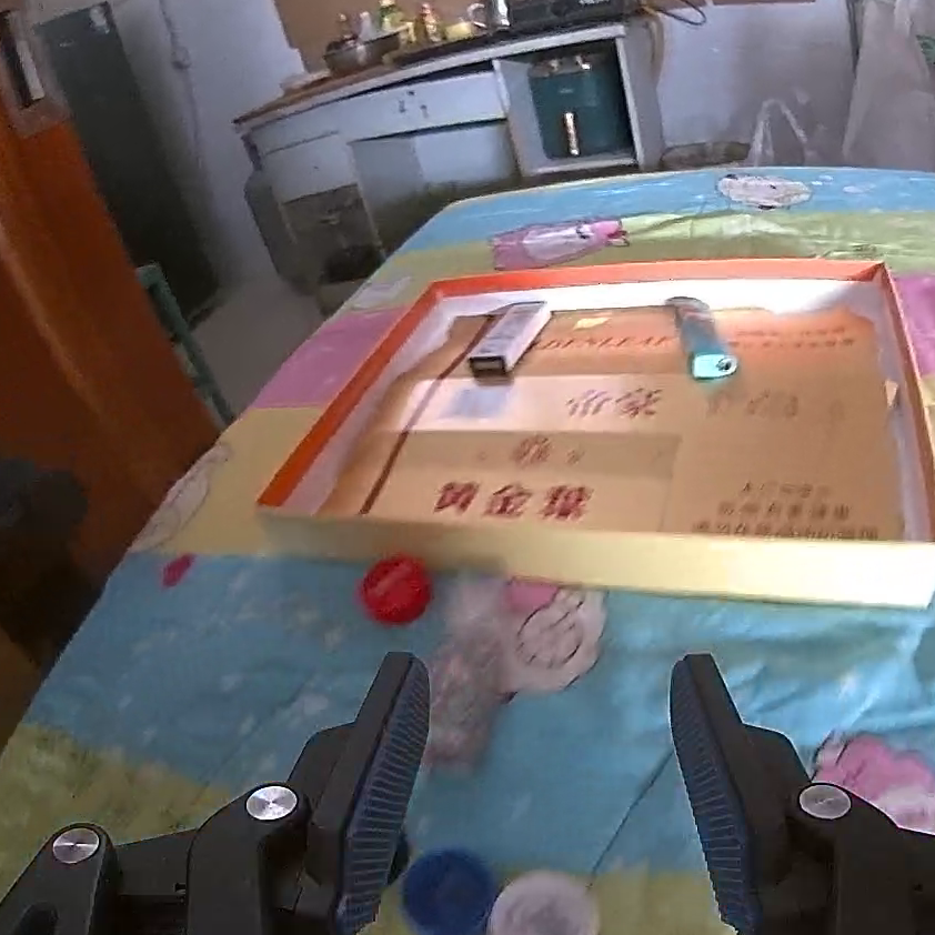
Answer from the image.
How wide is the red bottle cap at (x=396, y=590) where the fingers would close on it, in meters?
0.033
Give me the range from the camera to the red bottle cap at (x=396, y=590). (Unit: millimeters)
278
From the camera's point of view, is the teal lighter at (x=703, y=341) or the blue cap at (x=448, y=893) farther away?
teal lighter
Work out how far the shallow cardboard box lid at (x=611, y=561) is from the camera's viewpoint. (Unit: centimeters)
25.5
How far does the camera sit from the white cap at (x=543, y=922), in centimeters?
16.9
